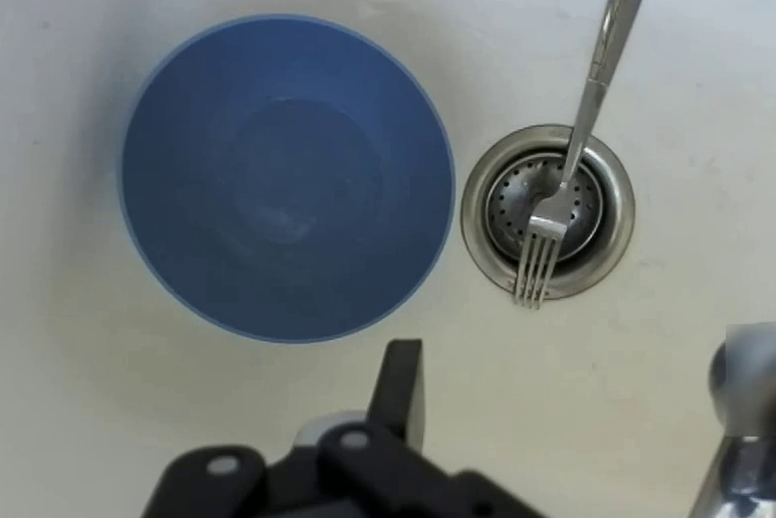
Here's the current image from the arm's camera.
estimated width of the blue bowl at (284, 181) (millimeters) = 169
